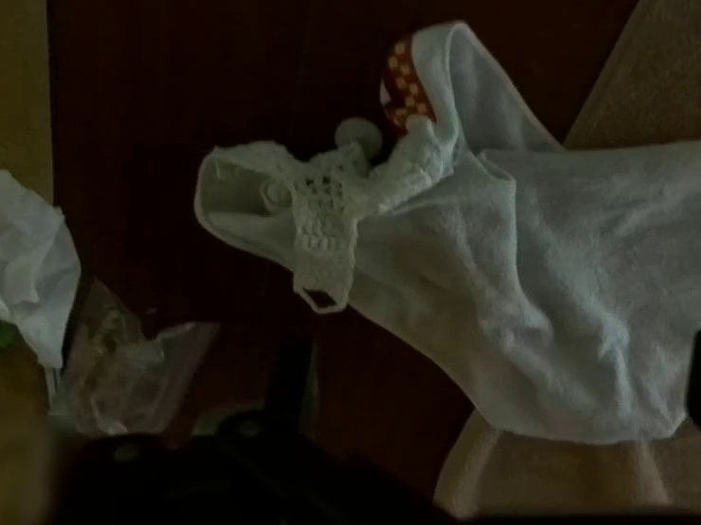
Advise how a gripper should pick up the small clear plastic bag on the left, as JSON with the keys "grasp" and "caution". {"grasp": "pinch a loose edge of the bag gently", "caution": "avoid squeezing the contents or tearing the thin plastic"}
Is the spot at pixel (372, 49) out past 0.2 m from the camera? Yep.
Is the white cloth located at (590, 276) out past 0.2 m from the camera? Yep.
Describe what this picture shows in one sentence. A dim view of a dark brown surface holding a pale, wrinkled fabric item with a crocheted strip and an orange-checked patch, next to a small clear plastic bag and some white crumpled material, with dark gripper parts at the bottom.
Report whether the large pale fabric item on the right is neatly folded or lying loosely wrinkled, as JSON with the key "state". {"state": "loosely wrinkled"}
